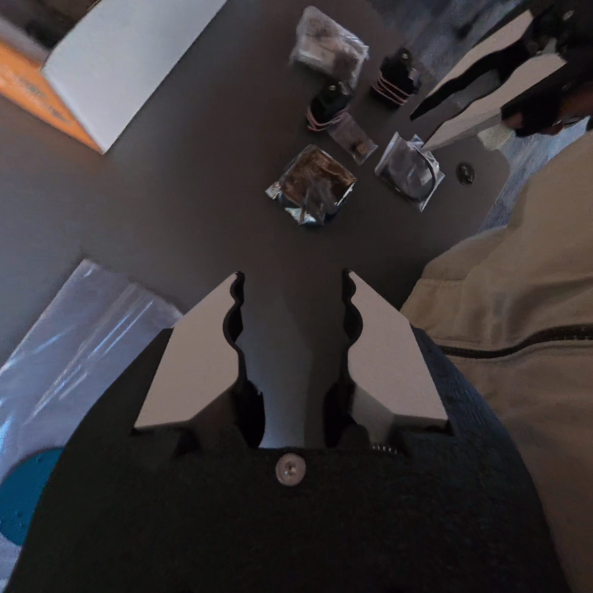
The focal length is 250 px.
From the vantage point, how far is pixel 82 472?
52 mm

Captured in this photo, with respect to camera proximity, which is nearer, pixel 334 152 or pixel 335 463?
pixel 335 463

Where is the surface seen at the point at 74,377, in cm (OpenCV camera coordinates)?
(-20.1, 7.3, 22.5)

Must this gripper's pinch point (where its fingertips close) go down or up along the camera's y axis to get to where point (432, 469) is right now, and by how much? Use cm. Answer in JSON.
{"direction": "down", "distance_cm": 5.1}

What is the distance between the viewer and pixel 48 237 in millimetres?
226

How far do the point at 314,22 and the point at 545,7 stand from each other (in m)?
0.21

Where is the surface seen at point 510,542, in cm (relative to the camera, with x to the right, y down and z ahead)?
(3.7, 4.3, 4.3)

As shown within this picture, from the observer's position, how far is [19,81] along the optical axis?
0.584ft

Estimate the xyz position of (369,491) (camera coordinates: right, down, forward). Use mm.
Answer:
(14, 37, 47)

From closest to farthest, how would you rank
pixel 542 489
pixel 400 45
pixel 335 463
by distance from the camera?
pixel 335 463, pixel 542 489, pixel 400 45

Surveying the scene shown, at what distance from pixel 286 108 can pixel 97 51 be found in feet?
0.58

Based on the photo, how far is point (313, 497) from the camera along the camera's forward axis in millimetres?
46

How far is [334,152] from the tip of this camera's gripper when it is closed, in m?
0.23

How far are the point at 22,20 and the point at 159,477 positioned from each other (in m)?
0.35

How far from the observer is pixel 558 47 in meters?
0.19

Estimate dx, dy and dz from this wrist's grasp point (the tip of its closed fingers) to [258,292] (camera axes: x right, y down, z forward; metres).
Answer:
(-0.041, 0.010, 0.119)

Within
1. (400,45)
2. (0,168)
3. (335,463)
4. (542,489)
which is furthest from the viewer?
(400,45)

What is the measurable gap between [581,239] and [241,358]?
208mm

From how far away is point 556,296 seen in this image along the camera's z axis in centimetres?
15.5

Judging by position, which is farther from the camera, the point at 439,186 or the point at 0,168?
the point at 439,186

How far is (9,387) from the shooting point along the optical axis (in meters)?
0.21

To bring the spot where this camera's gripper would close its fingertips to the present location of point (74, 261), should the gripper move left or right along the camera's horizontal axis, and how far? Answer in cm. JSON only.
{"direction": "left", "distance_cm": 20.5}

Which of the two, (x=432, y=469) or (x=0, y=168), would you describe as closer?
(x=432, y=469)

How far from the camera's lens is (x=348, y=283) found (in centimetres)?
12.7

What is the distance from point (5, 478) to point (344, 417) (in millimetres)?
310

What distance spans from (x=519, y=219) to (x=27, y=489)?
1.540ft

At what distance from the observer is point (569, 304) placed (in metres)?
0.15
